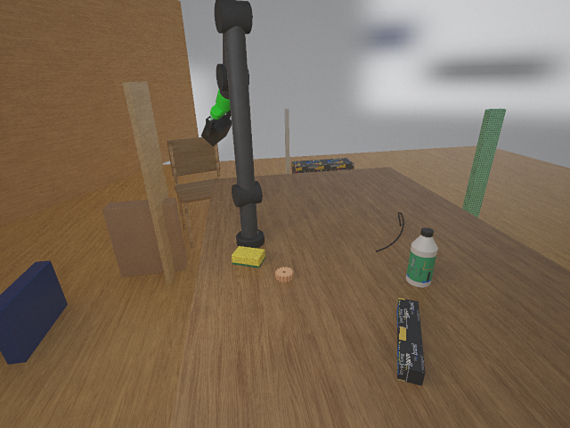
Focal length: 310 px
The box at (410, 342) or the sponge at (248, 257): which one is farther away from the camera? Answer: The sponge.
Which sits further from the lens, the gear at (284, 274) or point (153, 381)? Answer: Point (153, 381).
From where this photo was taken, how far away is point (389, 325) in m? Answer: 0.720 meters.
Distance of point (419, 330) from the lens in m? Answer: 0.655 meters.
